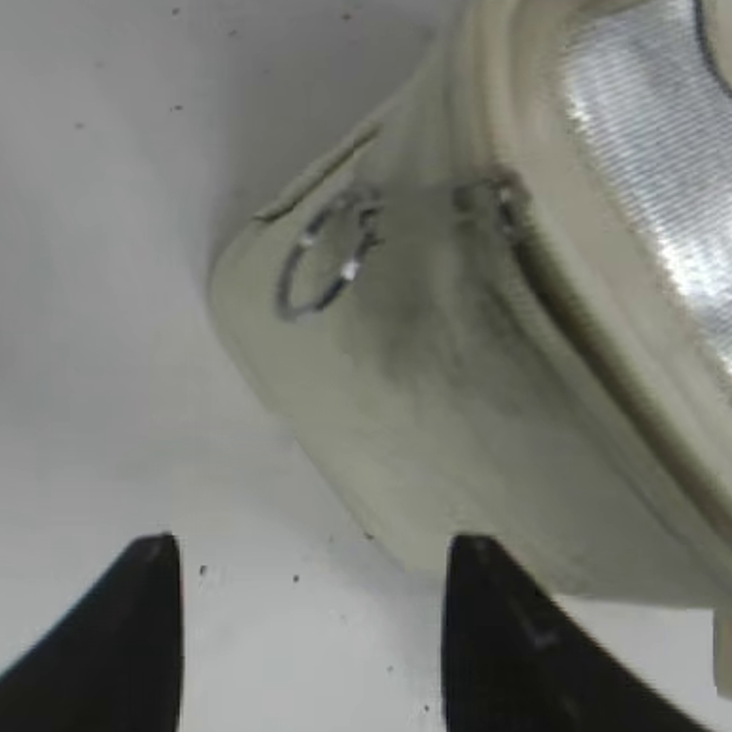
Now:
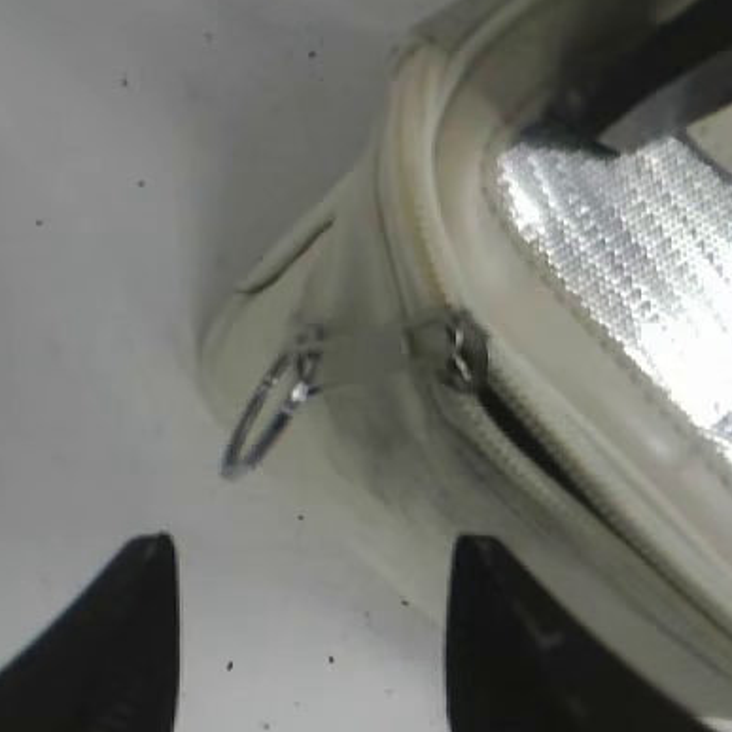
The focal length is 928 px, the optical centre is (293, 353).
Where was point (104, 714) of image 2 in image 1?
on the gripper
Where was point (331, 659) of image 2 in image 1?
[296, 578]
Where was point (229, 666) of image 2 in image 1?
[203, 570]
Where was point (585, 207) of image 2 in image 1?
[629, 112]
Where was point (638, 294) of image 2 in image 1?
[661, 198]
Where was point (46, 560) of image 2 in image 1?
[40, 439]
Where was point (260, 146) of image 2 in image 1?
[289, 95]
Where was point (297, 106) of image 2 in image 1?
[328, 66]
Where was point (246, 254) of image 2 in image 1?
[264, 190]
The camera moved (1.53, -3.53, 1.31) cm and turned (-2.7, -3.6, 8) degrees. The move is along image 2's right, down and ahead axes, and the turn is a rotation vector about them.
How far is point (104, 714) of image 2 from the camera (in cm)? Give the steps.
Same point in image 1: it moves with the camera, so can't triangulate
Depth ≈ 8.3 cm
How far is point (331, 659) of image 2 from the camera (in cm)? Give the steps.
Same point in image 1: (296, 578)
Lens distortion: small
Corrected for the turn = (296, 578) rotated by (2.7, 3.6, -8) degrees = (382, 526)
Disparity in y = 526 - 659 = -133 px
Pixels from centre = 526 - 353 = 173 px
Depth = (focal length × move down - pixels from centre × move ahead) / disparity = (928 × (-3.53) - 173 × 1.31) / (-133) = (-3275.84 - 226.63) / (-133) = -3502.47 / (-133) = 26.3 cm
